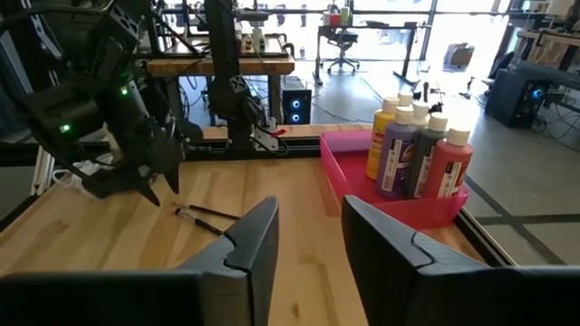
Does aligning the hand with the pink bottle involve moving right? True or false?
True
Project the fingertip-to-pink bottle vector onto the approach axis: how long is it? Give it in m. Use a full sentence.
In the pointing direction, the distance still to close between the jaws and the pink bottle is 0.297 metres.
